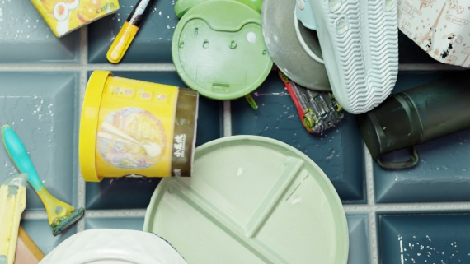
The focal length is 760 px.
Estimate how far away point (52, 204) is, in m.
0.818
